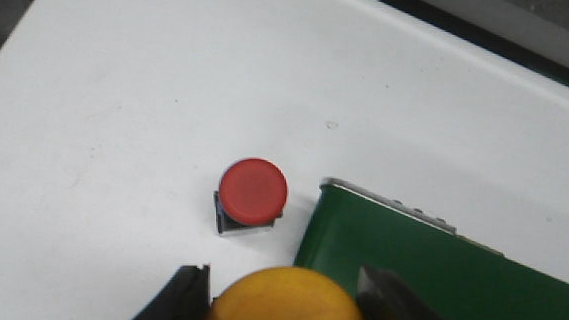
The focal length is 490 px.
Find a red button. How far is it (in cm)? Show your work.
Location: (254, 190)
Endpoints: (219, 192), (286, 192)
Size in the image = 286 - 219 = 67 px
Actual size ≈ 3.7 cm
Depth = focal length · actual size / size in the image = 490 · 3.7 / 67 = 27.1 cm
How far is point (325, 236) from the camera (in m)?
0.277
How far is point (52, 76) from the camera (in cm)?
34.3
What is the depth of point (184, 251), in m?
0.328
